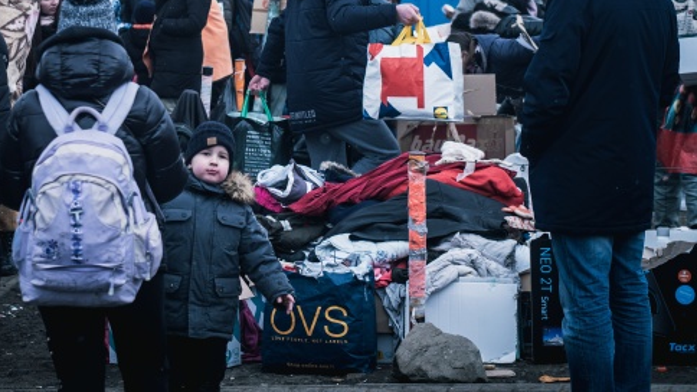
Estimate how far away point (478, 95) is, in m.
9.70
